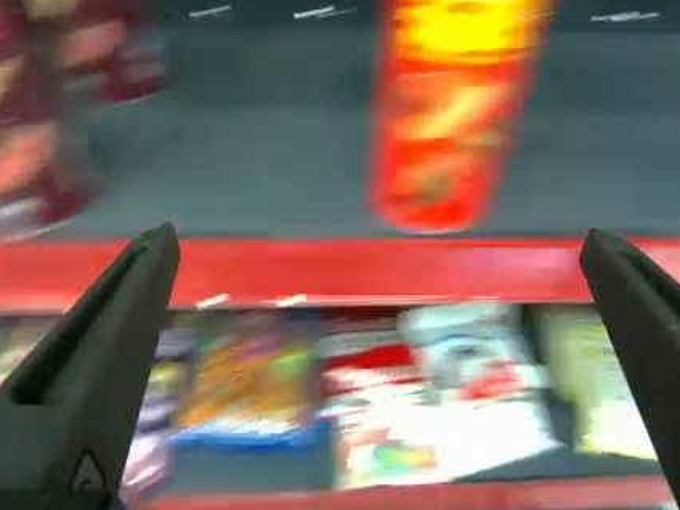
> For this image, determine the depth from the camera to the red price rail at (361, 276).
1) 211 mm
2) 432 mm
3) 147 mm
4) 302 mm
4)
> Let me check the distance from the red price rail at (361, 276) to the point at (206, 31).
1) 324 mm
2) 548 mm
1)
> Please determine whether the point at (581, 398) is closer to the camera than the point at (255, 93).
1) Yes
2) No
2)
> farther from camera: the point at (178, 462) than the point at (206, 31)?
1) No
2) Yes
2)
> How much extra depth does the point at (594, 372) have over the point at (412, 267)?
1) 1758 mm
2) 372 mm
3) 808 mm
2)
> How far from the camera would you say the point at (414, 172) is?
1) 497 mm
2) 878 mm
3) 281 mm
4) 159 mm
3)
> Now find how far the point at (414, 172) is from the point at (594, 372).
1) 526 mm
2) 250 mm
1)
